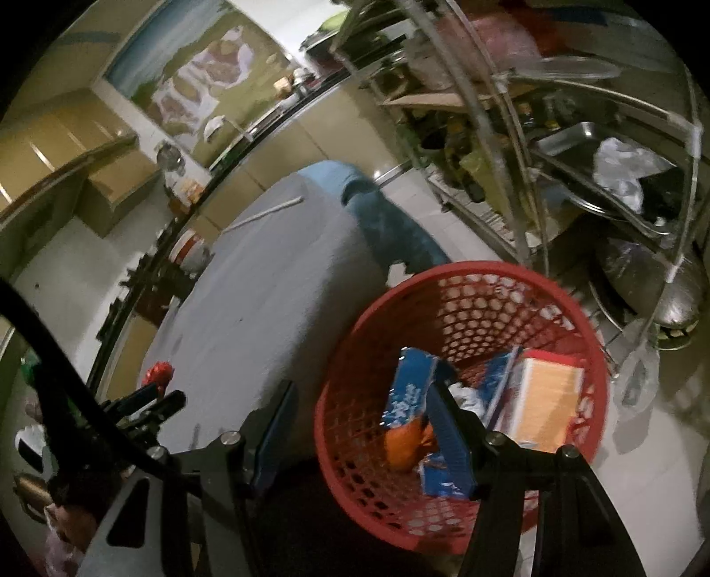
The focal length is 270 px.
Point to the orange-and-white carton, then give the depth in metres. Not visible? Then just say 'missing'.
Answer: [546, 400], 0.145 m
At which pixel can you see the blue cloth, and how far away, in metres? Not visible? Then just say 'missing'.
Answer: [391, 227], 0.355 m
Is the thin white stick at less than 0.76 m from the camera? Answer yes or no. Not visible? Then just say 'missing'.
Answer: Yes.
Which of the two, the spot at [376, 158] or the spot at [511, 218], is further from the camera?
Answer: The spot at [376, 158].
